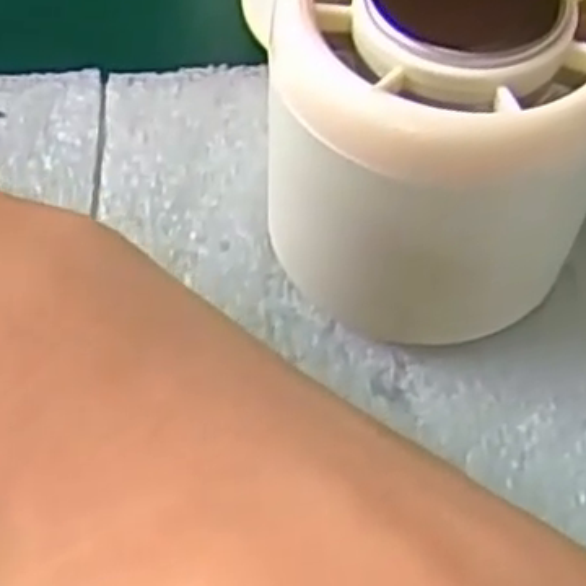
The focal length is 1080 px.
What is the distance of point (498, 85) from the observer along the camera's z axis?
0.154 metres

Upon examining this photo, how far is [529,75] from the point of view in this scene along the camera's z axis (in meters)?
0.155

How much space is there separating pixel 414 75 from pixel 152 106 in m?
0.082

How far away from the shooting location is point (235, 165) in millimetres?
211

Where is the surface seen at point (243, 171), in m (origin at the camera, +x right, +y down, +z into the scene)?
(-0.010, -0.024, 0.210)

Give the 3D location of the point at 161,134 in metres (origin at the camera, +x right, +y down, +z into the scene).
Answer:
(-0.026, -0.032, 0.216)

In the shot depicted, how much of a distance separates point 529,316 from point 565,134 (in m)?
0.051

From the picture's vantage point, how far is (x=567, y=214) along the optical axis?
0.179 metres

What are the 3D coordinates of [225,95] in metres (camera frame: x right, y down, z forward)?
(-0.014, -0.041, 0.223)

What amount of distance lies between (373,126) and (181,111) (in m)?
0.079

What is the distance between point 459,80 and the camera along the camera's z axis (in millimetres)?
153

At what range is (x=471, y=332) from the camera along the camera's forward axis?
190 mm

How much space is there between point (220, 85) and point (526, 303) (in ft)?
0.261

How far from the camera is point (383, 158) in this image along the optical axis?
152 millimetres

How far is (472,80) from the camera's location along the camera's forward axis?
152mm

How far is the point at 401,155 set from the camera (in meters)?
0.151

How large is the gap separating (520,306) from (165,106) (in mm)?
83
